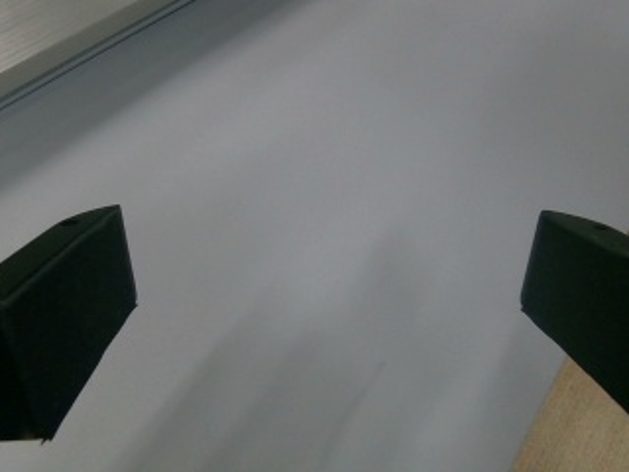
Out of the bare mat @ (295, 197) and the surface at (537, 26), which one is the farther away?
surface at (537, 26)
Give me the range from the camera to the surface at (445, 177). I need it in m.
0.182
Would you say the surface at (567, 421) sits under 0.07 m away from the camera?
No
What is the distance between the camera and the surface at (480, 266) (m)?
0.160
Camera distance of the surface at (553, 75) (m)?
0.225
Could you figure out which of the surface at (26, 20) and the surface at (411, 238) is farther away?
surface at (26, 20)
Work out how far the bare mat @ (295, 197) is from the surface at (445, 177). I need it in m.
0.064
